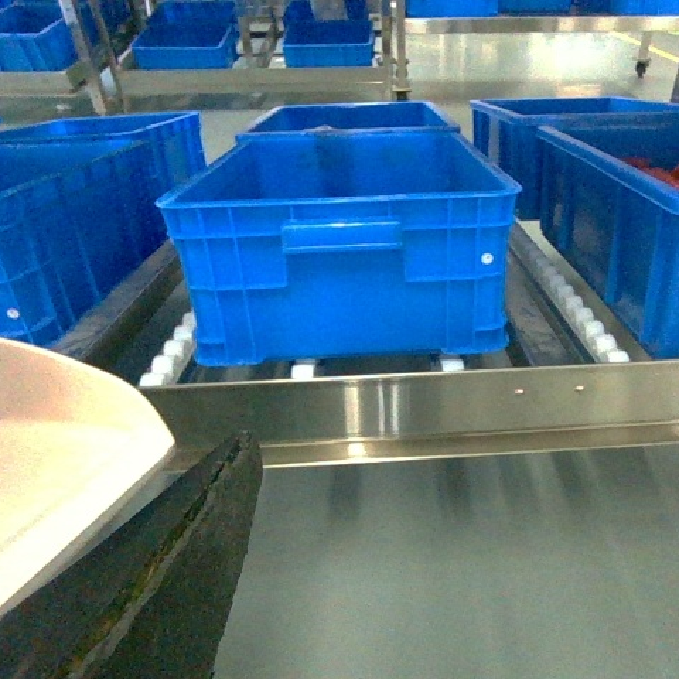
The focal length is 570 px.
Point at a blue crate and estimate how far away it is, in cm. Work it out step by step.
Position in the image: (327, 244)
Edges: (178, 252), (507, 236)
Span in the image = √((507 - 178)² + (252 - 236)²) = 329 px
Physical span ≈ 31.0 cm
Depth = focal length · physical span / span in the image = 570 · 31.0 / 329 = 53.7 cm
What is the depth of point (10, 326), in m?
0.56
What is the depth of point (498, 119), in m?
1.07
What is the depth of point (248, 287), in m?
0.54
